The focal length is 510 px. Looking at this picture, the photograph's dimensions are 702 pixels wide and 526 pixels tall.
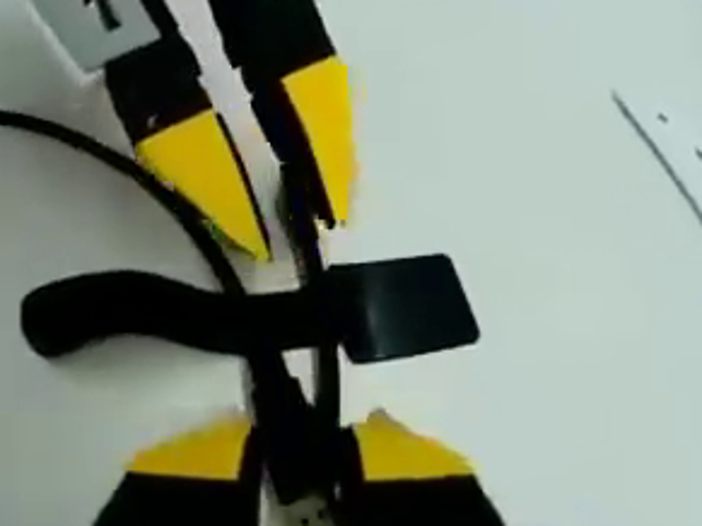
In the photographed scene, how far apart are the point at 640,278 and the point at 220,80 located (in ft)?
0.67

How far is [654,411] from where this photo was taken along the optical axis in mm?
159

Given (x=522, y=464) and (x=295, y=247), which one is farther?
(x=295, y=247)

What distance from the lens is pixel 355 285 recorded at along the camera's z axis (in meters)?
0.16

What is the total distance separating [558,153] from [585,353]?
10.6 cm

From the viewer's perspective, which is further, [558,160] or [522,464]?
[558,160]

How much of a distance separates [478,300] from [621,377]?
6.3cm

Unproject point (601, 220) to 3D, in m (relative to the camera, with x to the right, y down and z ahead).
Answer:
(0.113, -0.015, 0.208)

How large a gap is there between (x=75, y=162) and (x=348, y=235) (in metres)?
0.10

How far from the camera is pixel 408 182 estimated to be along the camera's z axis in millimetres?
196

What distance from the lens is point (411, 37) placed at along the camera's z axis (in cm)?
26.2

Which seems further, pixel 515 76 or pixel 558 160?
pixel 515 76

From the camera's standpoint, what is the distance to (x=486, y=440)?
14.4 cm

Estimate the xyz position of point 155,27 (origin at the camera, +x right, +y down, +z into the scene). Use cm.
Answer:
(-4.8, -5.7, 10.8)

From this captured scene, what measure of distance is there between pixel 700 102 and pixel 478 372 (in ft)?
1.03

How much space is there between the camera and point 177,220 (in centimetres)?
16.4

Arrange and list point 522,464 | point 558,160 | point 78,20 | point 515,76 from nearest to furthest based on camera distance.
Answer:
point 78,20 < point 522,464 < point 558,160 < point 515,76

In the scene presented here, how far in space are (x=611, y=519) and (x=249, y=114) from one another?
0.671 ft

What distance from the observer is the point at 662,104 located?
287mm

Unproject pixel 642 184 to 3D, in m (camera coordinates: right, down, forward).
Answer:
(0.153, -0.034, 0.231)

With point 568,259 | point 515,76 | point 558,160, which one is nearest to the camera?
point 568,259

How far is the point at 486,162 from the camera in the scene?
213mm

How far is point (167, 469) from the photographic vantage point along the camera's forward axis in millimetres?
84
